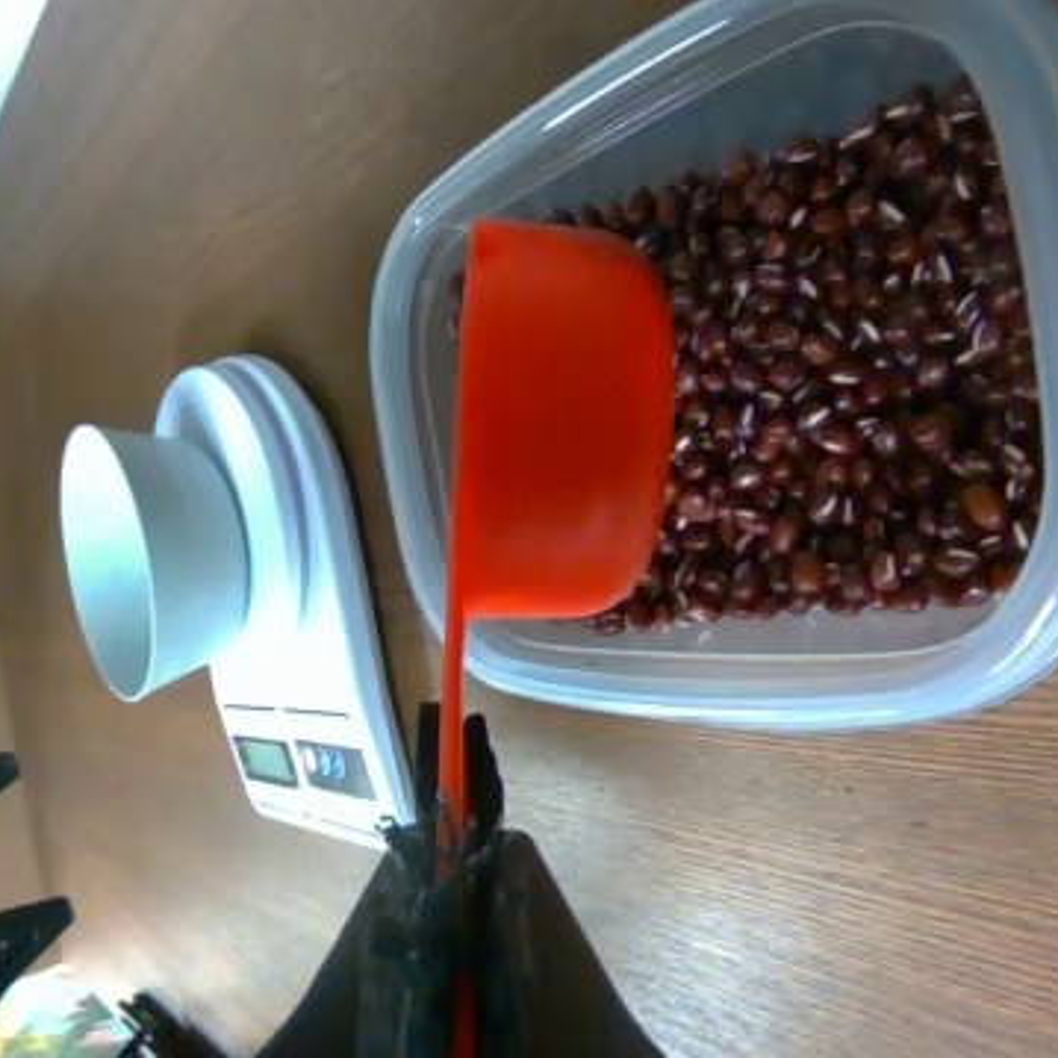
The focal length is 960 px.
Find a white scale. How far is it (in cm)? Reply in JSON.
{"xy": [299, 679], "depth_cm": 42.1}
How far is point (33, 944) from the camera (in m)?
0.383
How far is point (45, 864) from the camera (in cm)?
109.7
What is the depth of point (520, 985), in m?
0.062
